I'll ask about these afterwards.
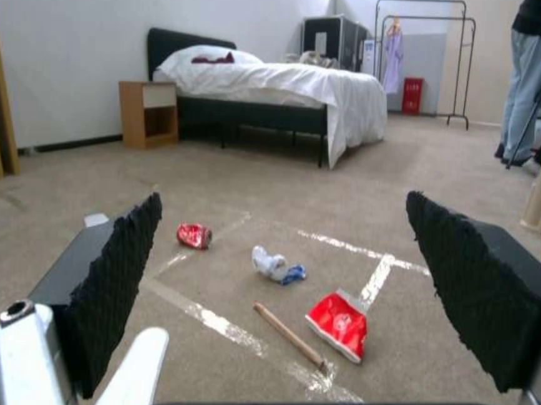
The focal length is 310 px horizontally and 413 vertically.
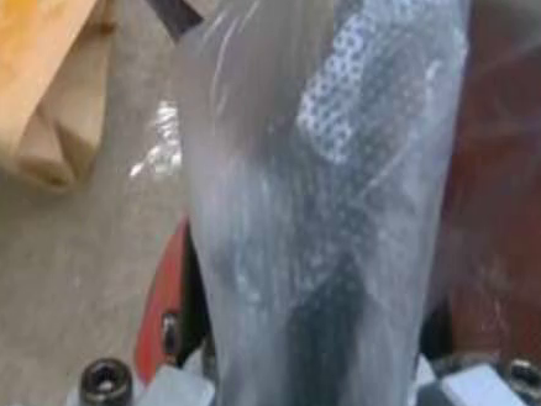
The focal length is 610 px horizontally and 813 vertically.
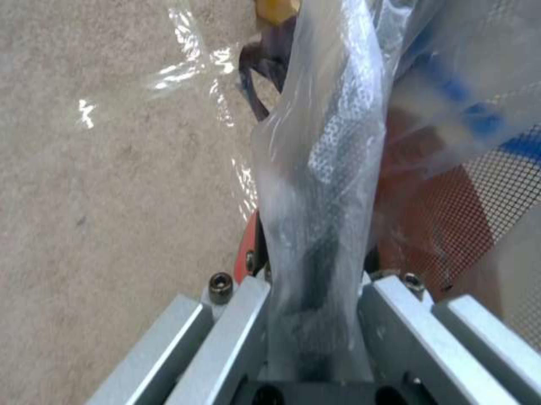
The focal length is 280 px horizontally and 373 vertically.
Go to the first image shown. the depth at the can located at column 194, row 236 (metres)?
1.17
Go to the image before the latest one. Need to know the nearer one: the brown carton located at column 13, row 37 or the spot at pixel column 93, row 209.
brown carton located at column 13, row 37
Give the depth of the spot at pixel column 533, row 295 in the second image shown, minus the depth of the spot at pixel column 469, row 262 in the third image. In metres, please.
0.03
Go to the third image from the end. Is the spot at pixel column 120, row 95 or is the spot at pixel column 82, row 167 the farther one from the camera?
spot at pixel column 120, row 95
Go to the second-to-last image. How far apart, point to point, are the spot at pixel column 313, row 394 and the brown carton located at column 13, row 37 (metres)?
0.31
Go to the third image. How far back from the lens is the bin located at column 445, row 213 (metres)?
0.20
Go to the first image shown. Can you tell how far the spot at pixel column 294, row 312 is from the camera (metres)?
0.87
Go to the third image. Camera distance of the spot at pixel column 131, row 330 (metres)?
0.37
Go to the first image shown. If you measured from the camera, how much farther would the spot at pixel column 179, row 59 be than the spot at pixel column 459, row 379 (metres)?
2.31
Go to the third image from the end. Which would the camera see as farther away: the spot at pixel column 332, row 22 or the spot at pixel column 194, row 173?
spot at pixel column 332, row 22
